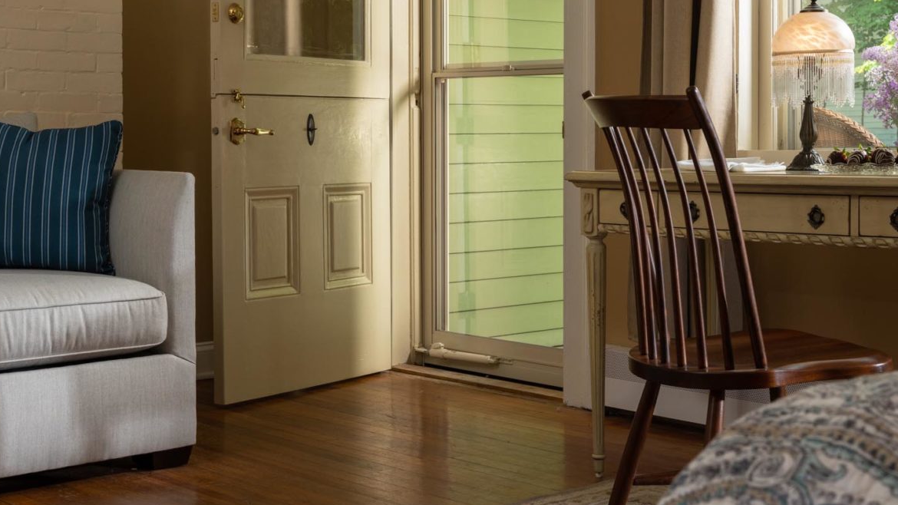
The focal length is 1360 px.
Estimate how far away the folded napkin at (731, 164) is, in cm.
351.0
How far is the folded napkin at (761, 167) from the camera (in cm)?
334.2
